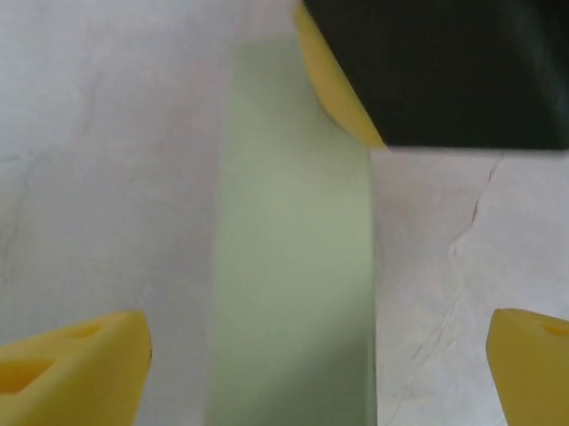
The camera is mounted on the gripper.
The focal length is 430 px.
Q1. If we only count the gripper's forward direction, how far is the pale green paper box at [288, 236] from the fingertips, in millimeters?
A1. The pale green paper box at [288, 236] is 21 millimeters ahead.

